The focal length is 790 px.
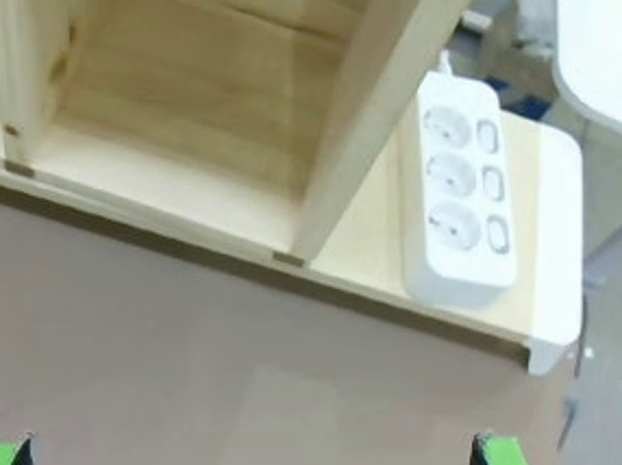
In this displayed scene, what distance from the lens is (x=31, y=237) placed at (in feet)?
1.766

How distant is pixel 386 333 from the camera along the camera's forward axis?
0.578 meters

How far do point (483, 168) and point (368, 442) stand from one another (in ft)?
0.692

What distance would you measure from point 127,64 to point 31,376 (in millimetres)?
230

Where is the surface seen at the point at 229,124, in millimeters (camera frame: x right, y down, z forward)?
(-56, -75, 542)

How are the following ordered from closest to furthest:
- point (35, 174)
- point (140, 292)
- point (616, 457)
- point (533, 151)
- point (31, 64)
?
point (31, 64), point (35, 174), point (140, 292), point (533, 151), point (616, 457)

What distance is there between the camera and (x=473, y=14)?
6.956 ft

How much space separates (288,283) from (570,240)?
226 mm

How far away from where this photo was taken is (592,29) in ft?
2.745

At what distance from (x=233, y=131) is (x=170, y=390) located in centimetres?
18.2

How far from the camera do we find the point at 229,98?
1.811ft

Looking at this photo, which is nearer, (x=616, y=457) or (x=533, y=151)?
(x=533, y=151)

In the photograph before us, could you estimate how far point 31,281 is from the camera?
1.719 ft

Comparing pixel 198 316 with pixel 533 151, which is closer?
pixel 198 316

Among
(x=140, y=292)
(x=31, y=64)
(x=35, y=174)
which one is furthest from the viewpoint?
(x=140, y=292)

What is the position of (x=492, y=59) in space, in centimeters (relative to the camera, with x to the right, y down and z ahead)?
(45.8, -42.9, 190.9)

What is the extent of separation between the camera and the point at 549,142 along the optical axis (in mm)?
648

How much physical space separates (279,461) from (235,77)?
0.273 m

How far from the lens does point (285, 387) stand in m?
0.539

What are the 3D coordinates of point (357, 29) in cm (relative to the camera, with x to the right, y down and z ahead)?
(3.5, -14.4, 54.9)

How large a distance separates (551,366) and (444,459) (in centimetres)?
11.7

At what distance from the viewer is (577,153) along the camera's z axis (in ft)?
2.132
